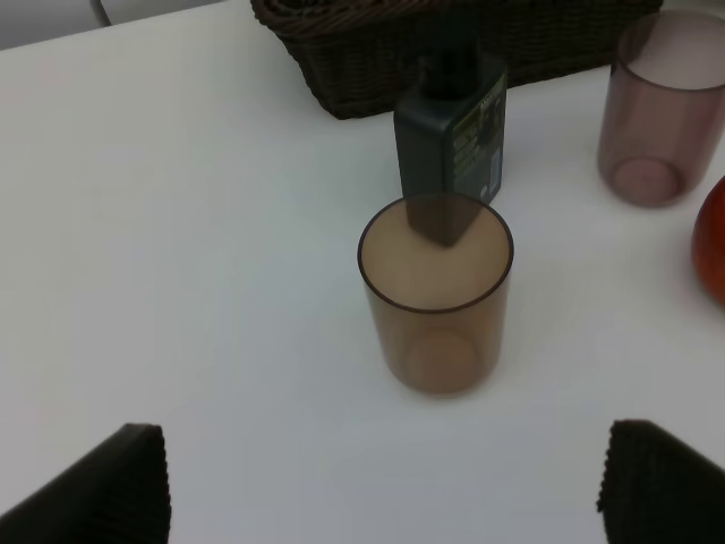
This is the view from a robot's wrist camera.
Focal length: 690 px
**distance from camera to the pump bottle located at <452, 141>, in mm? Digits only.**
367

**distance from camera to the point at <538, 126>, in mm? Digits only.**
492

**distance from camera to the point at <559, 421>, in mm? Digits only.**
361

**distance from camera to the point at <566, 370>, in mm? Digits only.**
377

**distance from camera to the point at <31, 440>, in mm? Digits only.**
399

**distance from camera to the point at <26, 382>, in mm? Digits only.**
422

